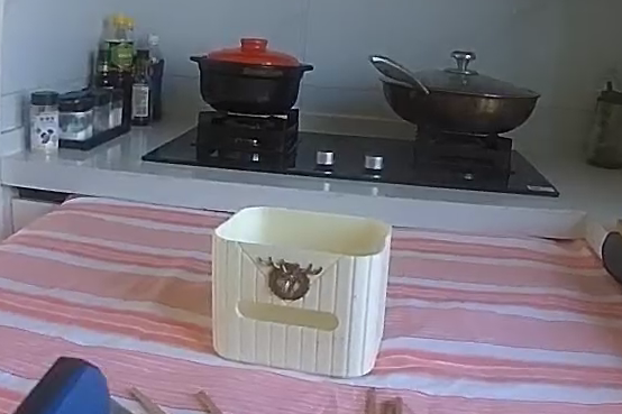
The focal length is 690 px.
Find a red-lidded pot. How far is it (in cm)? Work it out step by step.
Pixel: (249, 76)
Edge pixels: (200, 76), (301, 76)
Size in pixels = 301 - 200 = 101 px
Physical size ~ 20.3 cm
Distance = focal length * physical size / size in pixels = 690 * 20.3 / 101 = 138.7 cm
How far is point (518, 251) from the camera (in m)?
1.045
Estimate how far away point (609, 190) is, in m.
1.311
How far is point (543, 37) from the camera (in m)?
1.639
